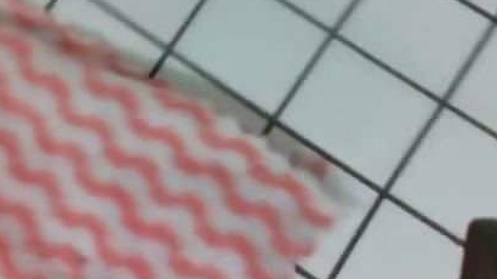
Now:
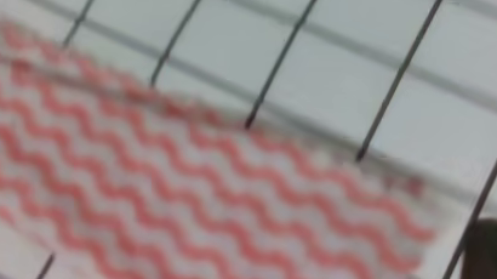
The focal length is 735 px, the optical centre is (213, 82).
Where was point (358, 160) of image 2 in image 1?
[266, 132]
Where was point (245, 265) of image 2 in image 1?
[128, 231]
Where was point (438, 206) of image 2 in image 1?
[341, 191]
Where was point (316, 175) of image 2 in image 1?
[219, 143]
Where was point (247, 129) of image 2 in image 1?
[151, 80]
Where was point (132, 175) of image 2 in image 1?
[11, 115]
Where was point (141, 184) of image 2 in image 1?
[19, 127]
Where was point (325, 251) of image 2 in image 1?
[218, 226]
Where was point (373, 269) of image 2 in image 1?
[267, 251]
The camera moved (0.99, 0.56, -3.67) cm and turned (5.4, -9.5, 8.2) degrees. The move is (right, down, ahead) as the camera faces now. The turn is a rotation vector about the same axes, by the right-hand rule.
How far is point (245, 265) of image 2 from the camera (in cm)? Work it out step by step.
In image 1: (128, 231)
Lens distortion: small
With the camera's turn undone = (128, 231) rotated by (-5.4, 9.5, -8.2) degrees = (277, 306)
Parallax in y = 306 - 265 = 41 px
Pixels from centre = 306 - 82 = 224 px
Depth = (focal length * move down - pixels from centre * move ahead) / parallax = (735 * 0.56 - 224 * (-3.67)) / 41 = (411.6 - (-822.08)) / 41 = 1233.68 / 41 = 30.1 cm
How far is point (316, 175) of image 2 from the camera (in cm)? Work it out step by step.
In image 1: (219, 143)
Lens distortion: small
With the camera's turn undone = (219, 143) rotated by (-5.4, 9.5, -8.2) degrees = (357, 205)
Parallax in x = 357 - 316 = 41 px
Pixels from centre = 357 - 213 = 144 px
Depth = (focal length * move right - pixels from centre * move ahead) / parallax = (735 * 0.99 - 144 * (-3.67)) / 41 = (727.65 - (-528.48)) / 41 = 1256.13 / 41 = 30.6 cm
